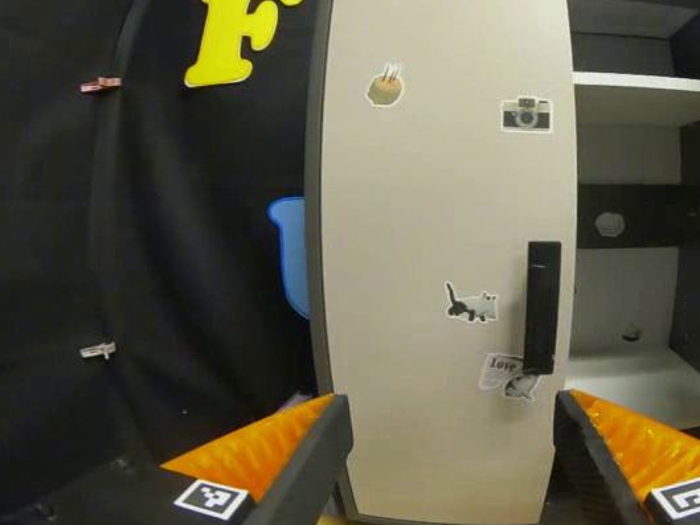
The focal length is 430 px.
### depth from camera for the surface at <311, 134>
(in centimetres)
Close to 42.7 centimetres.

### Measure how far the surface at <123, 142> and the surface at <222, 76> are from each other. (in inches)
About 12.5 inches.

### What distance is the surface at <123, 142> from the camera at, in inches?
Depth: 36.4 inches.

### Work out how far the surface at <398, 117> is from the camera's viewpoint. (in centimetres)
39.6 centimetres, roughly.

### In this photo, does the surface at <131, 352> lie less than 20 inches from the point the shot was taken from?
No

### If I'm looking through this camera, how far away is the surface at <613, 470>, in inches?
Estimated at 3.3 inches.

